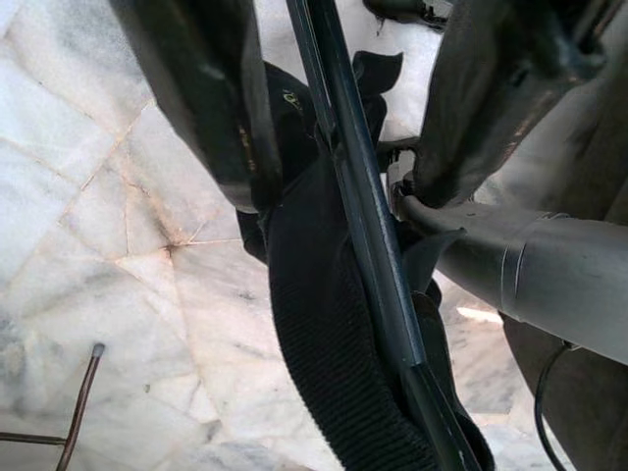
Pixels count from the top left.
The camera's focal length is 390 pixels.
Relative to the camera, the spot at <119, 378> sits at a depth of 1061 millimeters.
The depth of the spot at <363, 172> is 108 millimeters.
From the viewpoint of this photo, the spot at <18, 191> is 817 millimeters away.
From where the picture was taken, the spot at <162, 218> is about 863 millimeters away.
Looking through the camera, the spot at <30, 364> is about 1015 millimeters away.
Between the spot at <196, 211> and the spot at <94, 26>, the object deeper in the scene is the spot at <196, 211>.
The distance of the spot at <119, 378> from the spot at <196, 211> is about 556 millimeters.
